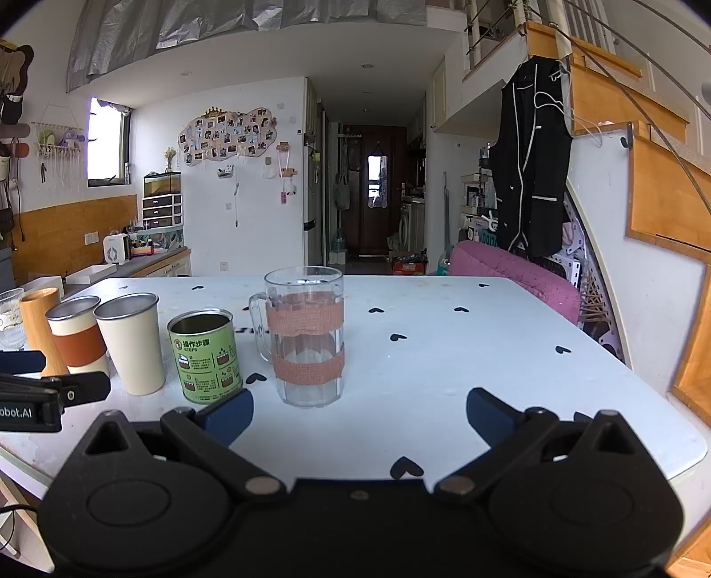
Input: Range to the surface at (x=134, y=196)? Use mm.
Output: That's 2364mm.
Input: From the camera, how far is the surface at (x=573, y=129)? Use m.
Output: I'd estimate 0.624m.
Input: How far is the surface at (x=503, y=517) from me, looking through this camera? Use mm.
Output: Estimated at 44mm.
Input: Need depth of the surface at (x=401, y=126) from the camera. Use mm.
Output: 3953mm, roughly.
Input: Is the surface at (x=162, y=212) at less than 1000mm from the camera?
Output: Nope.
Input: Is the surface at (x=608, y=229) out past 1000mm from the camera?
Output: Nope.
